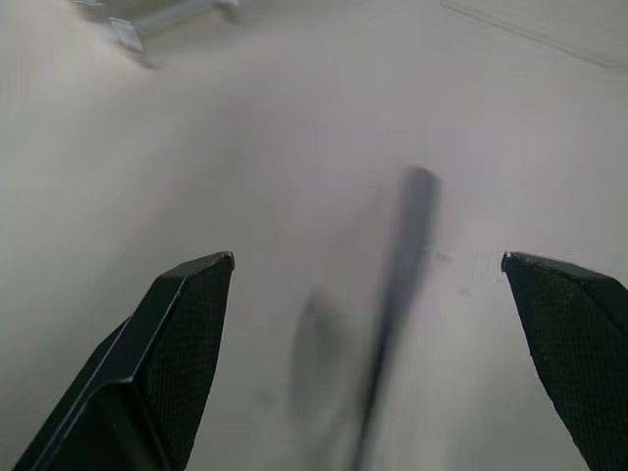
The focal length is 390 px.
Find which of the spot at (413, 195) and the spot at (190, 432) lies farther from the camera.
The spot at (413, 195)

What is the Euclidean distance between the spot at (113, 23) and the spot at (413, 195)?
16.5 cm

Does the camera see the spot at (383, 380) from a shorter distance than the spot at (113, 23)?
Yes

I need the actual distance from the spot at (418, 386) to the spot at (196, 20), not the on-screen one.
21.4 cm

